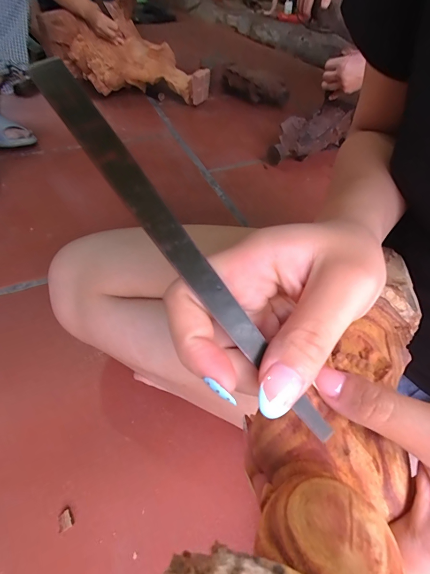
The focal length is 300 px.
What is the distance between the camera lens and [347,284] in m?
0.118

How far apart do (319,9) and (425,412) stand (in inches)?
35.07

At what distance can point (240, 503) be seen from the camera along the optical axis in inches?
12.58

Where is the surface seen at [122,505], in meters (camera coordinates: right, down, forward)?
(-0.097, 0.231, 0.314)

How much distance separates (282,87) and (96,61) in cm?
65.2

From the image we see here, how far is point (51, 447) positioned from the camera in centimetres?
34.8

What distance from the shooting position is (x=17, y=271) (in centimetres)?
55.0

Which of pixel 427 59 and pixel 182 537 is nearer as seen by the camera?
pixel 427 59

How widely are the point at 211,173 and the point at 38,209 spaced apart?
1.373ft

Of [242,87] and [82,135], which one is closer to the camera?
[82,135]

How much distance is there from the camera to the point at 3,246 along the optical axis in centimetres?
58.4

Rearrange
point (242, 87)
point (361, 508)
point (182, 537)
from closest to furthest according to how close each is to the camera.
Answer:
point (361, 508)
point (182, 537)
point (242, 87)

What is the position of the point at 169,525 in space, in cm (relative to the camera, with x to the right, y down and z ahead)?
(-4.7, 24.5, 30.6)

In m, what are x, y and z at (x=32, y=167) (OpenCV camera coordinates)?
(-0.482, -0.315, 0.786)

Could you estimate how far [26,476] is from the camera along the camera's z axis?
0.331 m

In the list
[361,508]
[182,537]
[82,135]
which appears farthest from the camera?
[182,537]

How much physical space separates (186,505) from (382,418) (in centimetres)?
28.4

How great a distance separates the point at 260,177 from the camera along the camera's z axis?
0.775 metres

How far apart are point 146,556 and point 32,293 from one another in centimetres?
40.7

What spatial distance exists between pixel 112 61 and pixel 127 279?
107.6 centimetres

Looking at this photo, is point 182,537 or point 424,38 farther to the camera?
point 182,537

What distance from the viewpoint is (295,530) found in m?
0.084

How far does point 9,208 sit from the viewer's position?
65.1 centimetres
